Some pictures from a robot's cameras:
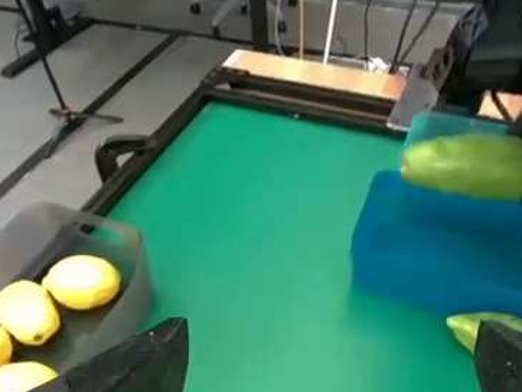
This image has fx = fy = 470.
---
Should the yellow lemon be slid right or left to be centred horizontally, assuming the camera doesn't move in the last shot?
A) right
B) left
A)
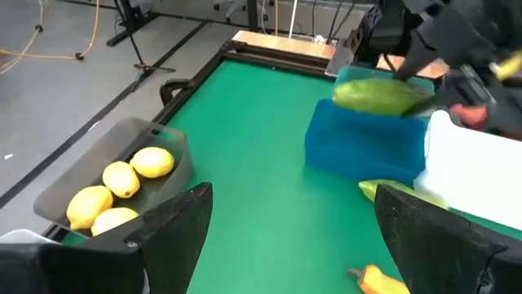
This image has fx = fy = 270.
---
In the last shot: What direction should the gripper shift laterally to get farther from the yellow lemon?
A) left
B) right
B)
